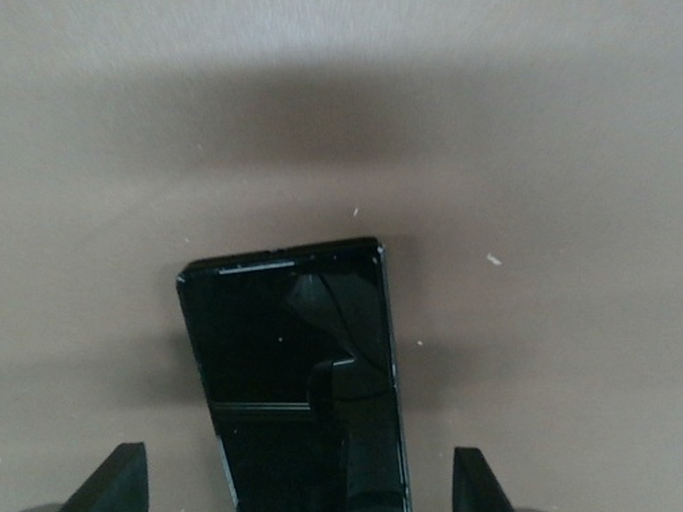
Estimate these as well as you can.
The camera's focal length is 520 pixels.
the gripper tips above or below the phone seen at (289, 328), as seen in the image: Below.
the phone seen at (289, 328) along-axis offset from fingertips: 2.2 centimeters.
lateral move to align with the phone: Left by 0.6 centimeters.
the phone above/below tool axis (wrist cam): Up by 3.7 centimeters.
